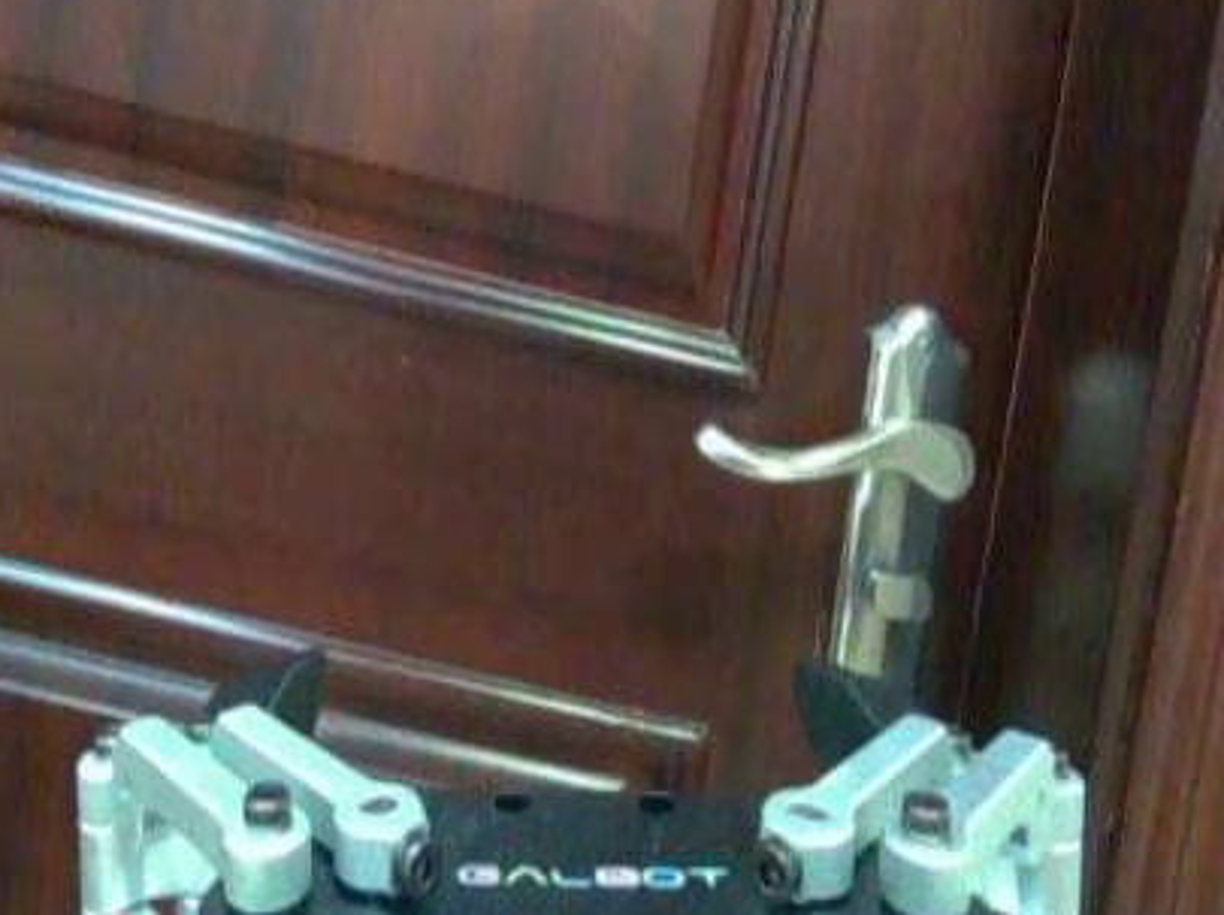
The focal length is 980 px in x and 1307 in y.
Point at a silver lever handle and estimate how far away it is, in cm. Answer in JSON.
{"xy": [926, 451], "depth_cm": 40.2}
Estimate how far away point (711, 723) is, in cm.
45.3
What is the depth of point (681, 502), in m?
0.448
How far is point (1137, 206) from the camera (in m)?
0.381
